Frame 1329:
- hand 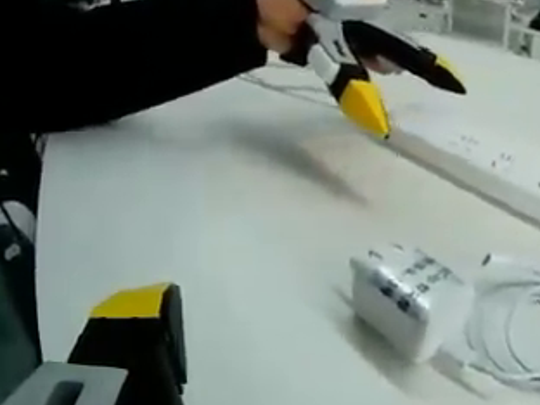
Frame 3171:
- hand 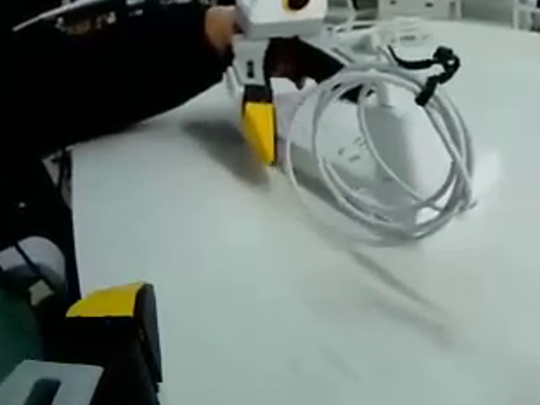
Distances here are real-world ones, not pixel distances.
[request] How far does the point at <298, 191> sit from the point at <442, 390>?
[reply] 16.1 cm
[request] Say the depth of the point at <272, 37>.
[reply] 31.2 cm
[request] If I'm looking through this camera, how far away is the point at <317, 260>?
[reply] 18.4 cm
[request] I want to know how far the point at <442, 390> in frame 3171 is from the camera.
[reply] 11.0 cm
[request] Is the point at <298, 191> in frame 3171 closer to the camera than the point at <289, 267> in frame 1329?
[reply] Nope
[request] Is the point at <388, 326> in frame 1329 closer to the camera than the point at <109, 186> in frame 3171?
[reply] Yep
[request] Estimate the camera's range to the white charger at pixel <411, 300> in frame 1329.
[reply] 13.9 cm
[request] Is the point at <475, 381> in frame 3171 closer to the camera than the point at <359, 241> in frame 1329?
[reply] Yep
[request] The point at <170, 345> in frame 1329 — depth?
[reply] 9.1 cm
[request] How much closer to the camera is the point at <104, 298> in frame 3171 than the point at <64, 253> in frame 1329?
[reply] 11.0 cm
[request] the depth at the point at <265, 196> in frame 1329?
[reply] 27.8 cm
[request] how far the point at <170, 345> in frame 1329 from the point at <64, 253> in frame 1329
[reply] 15.5 cm
